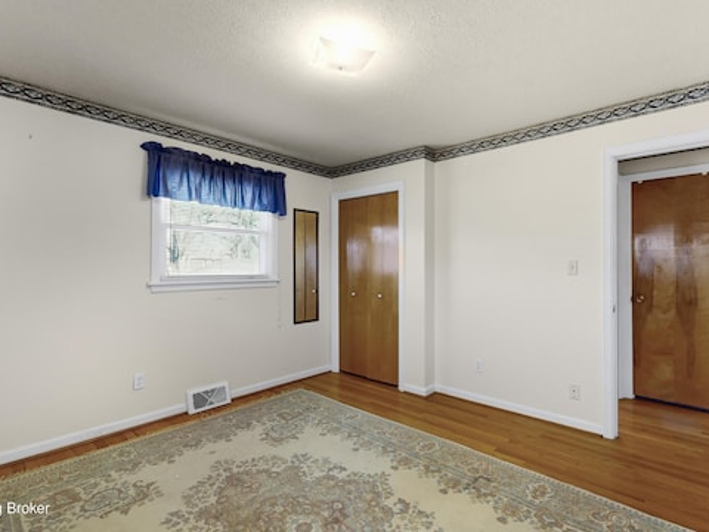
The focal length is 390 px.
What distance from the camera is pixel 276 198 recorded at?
13.0 ft

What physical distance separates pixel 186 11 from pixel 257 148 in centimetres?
204

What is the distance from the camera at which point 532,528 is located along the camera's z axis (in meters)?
1.77

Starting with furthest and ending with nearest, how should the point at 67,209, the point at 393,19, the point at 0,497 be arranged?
the point at 67,209
the point at 0,497
the point at 393,19

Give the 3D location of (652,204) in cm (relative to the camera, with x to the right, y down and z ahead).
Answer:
(276, -57, 341)

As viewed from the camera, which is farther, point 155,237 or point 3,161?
point 155,237

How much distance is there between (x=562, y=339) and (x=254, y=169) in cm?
310

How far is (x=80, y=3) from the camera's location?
1807 millimetres

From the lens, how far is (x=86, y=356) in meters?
2.88

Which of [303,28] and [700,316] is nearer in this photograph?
[303,28]

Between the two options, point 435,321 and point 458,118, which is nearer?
point 458,118

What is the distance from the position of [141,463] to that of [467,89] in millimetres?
3146

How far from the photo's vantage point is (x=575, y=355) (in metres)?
2.89

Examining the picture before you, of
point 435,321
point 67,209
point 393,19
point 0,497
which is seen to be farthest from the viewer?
point 435,321

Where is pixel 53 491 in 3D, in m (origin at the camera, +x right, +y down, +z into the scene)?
(-1.63, 1.23, 2.25)

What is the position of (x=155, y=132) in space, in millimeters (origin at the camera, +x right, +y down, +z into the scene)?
(-1555, -1057, 3204)

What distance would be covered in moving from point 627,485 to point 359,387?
7.79ft

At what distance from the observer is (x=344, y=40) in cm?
200

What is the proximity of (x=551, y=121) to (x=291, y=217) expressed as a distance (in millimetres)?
2614

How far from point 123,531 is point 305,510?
2.72 ft

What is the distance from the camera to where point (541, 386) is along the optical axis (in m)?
3.08

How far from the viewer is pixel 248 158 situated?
3816 mm

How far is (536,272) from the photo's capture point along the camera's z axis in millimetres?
3100
